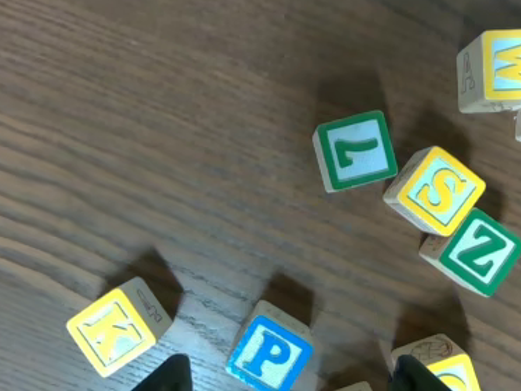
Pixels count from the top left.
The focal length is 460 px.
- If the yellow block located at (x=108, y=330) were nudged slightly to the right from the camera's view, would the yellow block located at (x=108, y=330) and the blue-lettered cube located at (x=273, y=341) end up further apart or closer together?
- closer together
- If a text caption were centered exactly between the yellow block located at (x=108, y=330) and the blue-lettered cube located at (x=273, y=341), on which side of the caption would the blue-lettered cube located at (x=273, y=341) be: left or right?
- right
